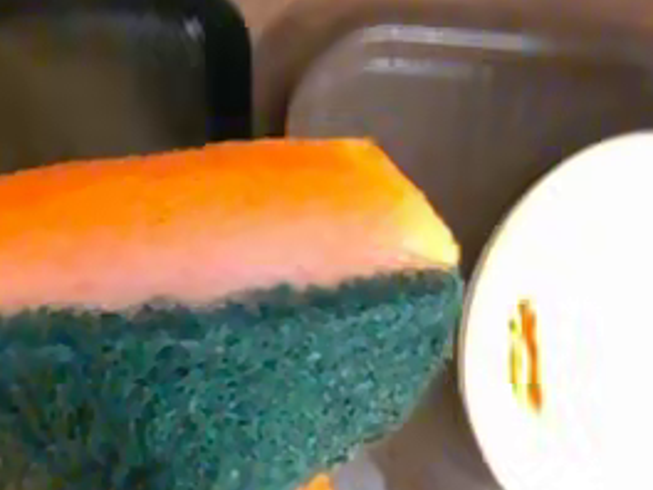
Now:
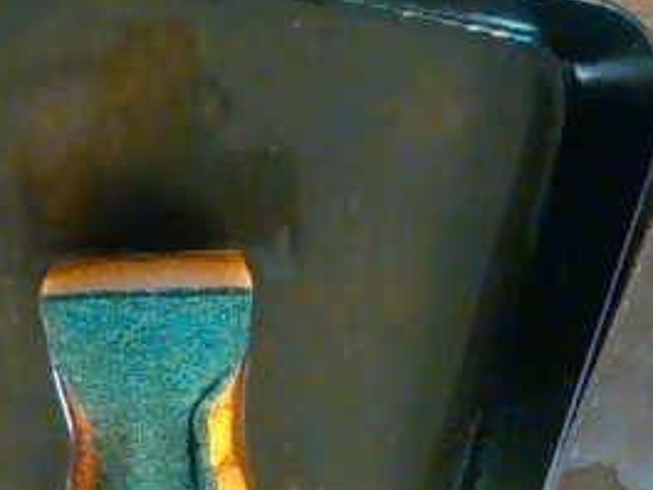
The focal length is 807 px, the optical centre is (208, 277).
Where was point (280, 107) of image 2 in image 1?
[16, 103]
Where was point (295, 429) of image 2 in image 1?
hidden
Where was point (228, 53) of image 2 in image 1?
out of view
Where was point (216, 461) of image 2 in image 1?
hidden
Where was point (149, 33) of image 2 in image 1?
out of view
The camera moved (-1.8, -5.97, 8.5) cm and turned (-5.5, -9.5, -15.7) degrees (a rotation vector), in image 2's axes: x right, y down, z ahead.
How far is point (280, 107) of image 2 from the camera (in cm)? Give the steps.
Match in image 1: (16, 103)
Lens distortion: small
Without the rotation = (16, 103) rotated by (5.5, 9.5, 15.7) degrees = (213, -3)
Disparity in y = -3 - 107 = -110 px
Pixels from centre = -3 - 277 = -280 px
Depth = (focal length × move down - pixels from centre × move ahead) / disparity = (807 × (-5.97) - (-280) × 8.5) / (-110) = (-4817.79 - (-2380)) / (-110) = -2437.79 / (-110) = 22.2 cm
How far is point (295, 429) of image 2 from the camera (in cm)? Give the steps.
Match in image 1: hidden, so can't triangulate
Depth ≈ 24.5 cm
